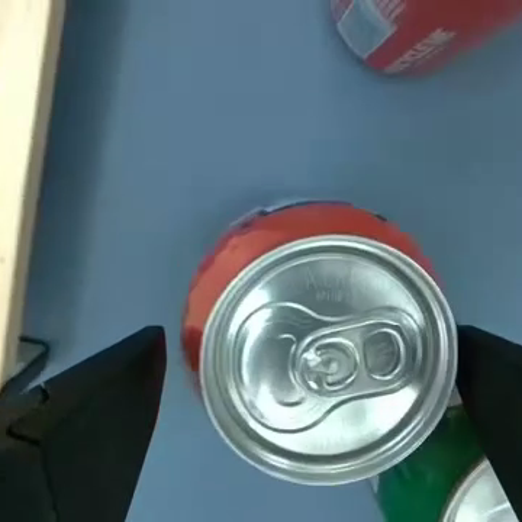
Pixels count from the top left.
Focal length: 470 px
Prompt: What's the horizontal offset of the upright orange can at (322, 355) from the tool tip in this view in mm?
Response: Right: 2mm

